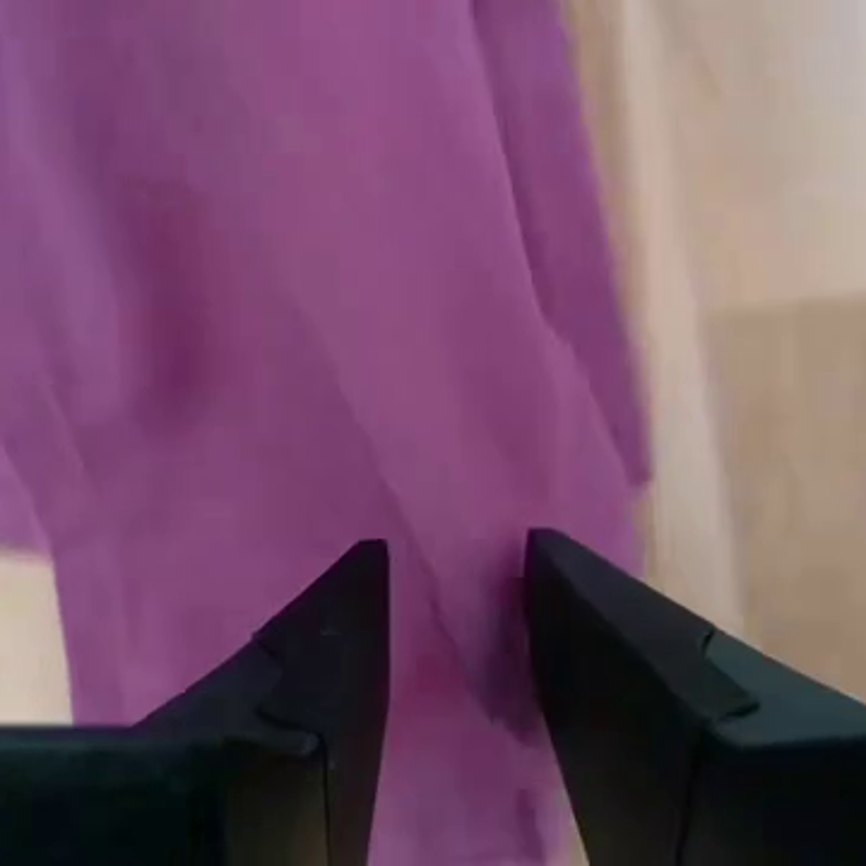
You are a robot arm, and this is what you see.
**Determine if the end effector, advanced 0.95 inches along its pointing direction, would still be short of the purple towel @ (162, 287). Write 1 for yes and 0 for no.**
1

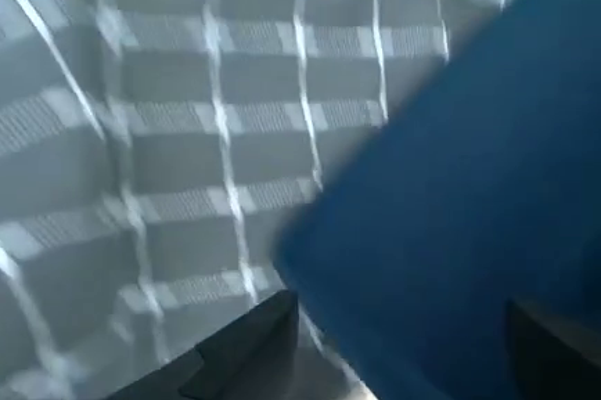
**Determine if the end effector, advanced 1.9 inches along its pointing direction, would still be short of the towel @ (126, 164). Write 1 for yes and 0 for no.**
1

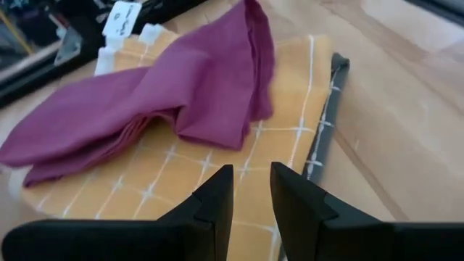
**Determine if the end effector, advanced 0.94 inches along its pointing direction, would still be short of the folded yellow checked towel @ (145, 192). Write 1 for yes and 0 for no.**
1

